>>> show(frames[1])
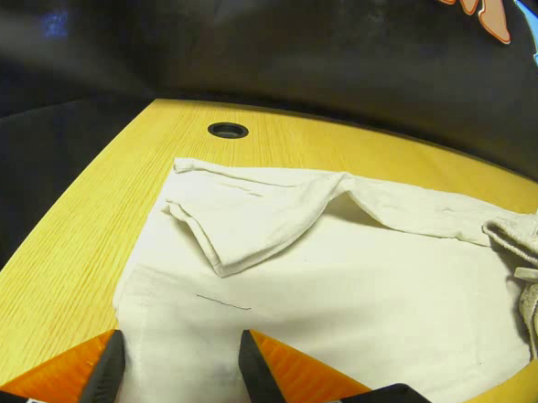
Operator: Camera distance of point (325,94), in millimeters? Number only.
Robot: 425
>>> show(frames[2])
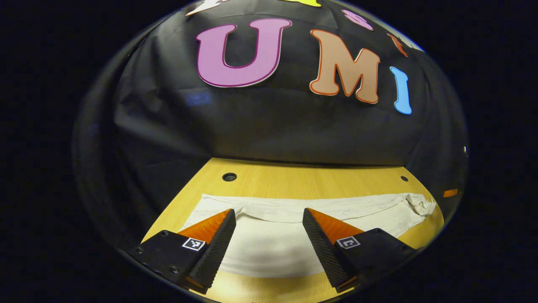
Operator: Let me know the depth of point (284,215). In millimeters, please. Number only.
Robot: 270
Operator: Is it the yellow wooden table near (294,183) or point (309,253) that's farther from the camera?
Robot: yellow wooden table near (294,183)
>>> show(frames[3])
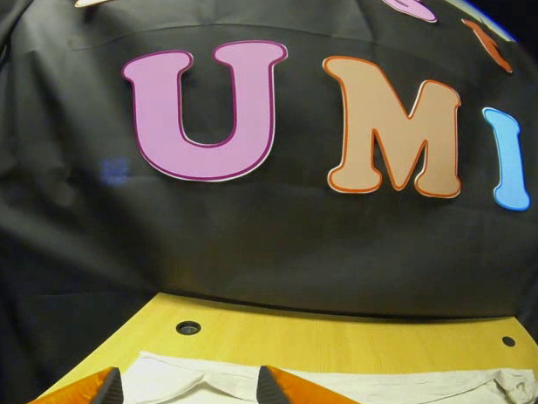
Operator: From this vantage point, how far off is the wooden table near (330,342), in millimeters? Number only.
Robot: 468
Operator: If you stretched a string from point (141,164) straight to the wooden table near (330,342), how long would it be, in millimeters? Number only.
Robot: 543
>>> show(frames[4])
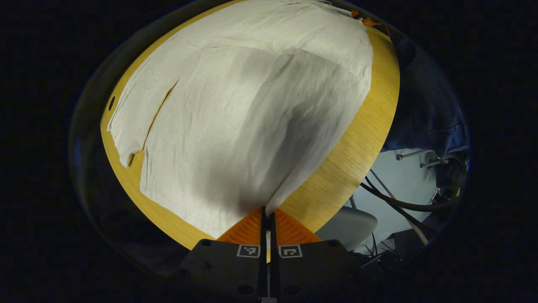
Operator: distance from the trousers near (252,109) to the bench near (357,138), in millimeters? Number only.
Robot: 117
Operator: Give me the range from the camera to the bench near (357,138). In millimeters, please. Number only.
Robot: 123
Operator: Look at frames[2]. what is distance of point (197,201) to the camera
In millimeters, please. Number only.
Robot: 300
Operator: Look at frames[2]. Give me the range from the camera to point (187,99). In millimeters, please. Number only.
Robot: 395
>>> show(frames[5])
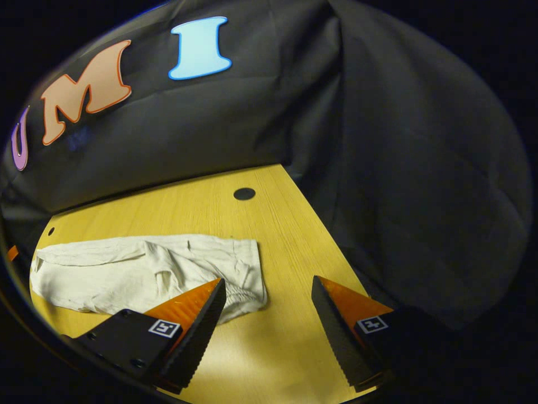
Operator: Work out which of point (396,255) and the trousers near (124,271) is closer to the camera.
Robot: trousers near (124,271)
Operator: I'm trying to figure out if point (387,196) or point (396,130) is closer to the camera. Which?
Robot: point (396,130)
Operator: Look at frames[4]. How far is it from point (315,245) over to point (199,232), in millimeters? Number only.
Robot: 184
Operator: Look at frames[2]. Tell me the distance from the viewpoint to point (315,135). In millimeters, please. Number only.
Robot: 460
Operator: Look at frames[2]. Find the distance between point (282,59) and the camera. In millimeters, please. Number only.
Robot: 319
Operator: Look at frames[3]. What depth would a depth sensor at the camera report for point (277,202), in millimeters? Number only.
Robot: 514
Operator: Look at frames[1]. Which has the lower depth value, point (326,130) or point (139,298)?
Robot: point (139,298)
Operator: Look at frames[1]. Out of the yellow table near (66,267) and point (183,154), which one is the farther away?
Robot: point (183,154)
